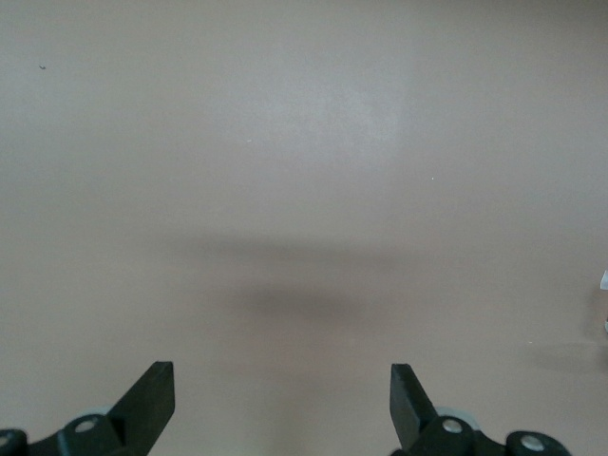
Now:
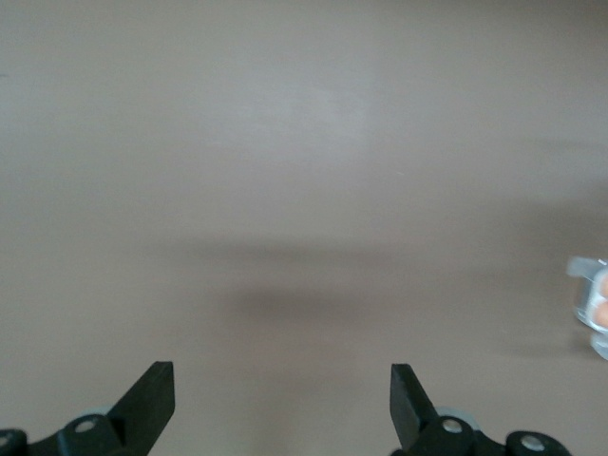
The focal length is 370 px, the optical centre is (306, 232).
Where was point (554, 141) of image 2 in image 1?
[591, 150]
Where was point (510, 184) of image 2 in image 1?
[543, 193]
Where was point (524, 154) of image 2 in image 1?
[560, 162]
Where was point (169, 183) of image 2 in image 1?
[200, 180]
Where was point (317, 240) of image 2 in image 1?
[345, 242]
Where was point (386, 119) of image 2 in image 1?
[420, 122]
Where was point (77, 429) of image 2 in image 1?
on the gripper
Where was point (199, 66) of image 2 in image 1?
[235, 64]
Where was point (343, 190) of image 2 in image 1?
[373, 193]
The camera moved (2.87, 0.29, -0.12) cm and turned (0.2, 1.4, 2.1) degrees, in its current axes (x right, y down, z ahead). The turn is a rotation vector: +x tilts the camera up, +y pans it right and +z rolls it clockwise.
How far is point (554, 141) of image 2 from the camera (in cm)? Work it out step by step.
In image 1: (591, 150)
Lens distortion: small
With the camera's turn undone = (591, 150) rotated by (-0.2, -1.4, -2.1) degrees = (574, 143)
Parallax in x = 574 - 554 = 20 px
Pixels from centre = 574 - 306 = 268 px
Depth = (focal length * move right - pixels from centre * move ahead) / parallax = (370 * 2.87 - 268 * (-0.12)) / 20 = (1061.9 - (-32.16)) / 20 = 1094.06 / 20 = 54.7 cm
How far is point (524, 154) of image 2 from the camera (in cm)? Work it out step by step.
In image 1: (560, 162)
Lens distortion: small
With the camera's turn undone = (560, 162) rotated by (-0.2, -1.4, -2.1) degrees = (544, 156)
Parallax in x = 544 - 524 = 20 px
Pixels from centre = 544 - 306 = 238 px
Depth = (focal length * move right - pixels from centre * move ahead) / parallax = (370 * 2.87 - 238 * (-0.12)) / 20 = (1061.9 - (-28.56)) / 20 = 1090.46 / 20 = 54.5 cm
